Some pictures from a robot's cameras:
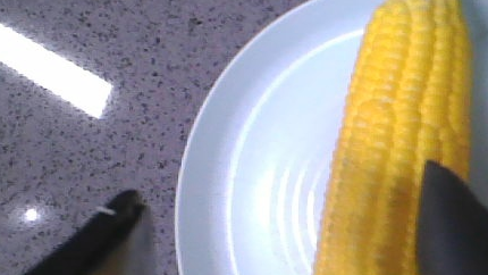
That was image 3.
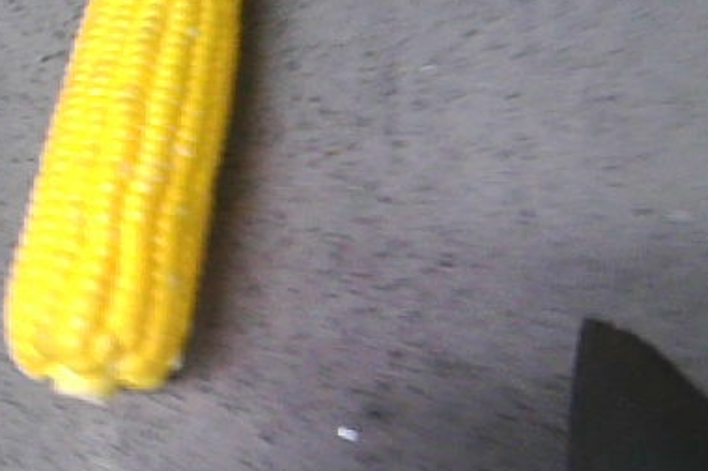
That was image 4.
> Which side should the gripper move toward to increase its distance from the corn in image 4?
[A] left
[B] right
B
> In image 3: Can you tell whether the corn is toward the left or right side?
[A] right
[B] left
A
